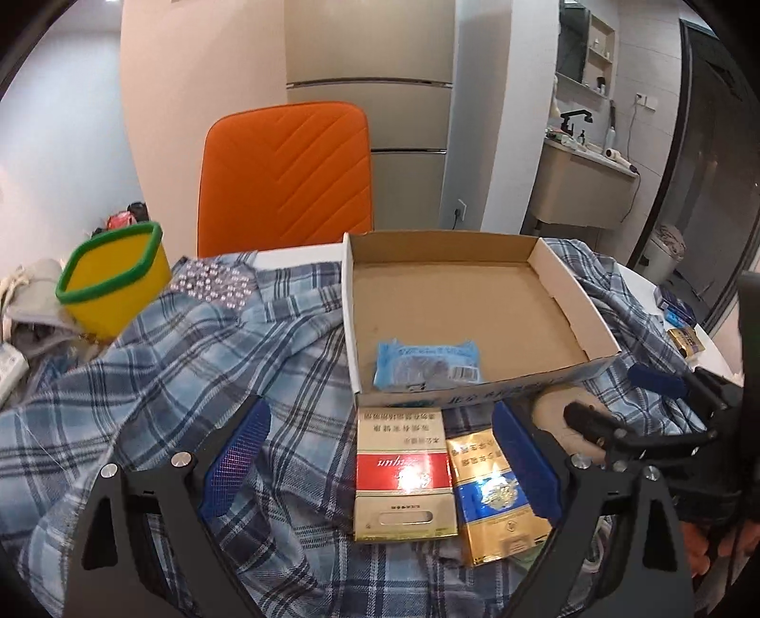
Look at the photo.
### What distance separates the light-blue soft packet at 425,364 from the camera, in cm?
Looks like 19.6cm.

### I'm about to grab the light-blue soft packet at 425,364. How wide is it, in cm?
About 3.1cm.

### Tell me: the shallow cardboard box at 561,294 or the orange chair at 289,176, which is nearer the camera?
Closer: the shallow cardboard box

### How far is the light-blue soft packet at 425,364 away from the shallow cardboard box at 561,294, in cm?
~20.3cm

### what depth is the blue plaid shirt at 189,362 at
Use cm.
Estimated at 18.2cm.

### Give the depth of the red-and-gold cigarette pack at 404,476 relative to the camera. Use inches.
That's 5.8in.

